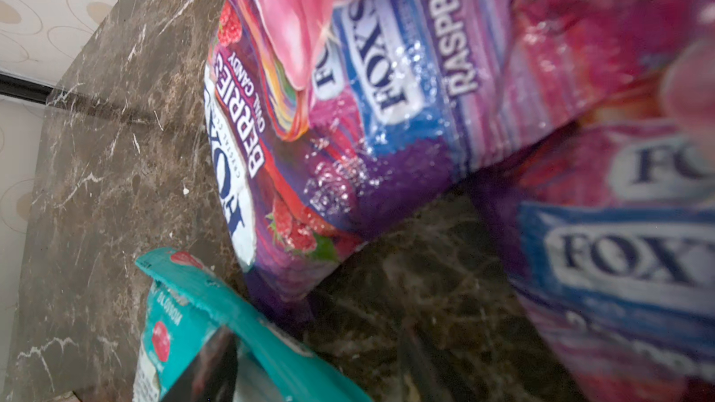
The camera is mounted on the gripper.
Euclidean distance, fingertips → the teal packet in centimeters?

Approximately 1.5cm.

